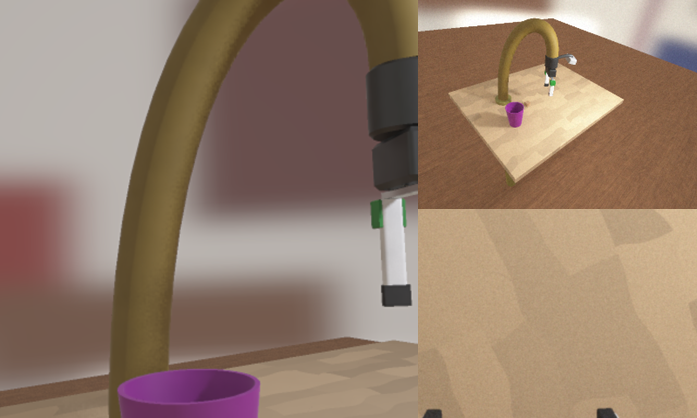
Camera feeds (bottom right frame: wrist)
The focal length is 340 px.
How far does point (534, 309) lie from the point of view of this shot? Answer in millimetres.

286 millimetres.

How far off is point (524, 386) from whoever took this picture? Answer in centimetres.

29.8 centimetres.

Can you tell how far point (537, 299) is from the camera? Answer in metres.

0.284 metres.

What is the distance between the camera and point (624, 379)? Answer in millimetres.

307 millimetres.

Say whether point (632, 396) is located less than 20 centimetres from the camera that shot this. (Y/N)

N.

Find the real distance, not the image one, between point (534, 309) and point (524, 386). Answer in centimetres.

6.9 centimetres.

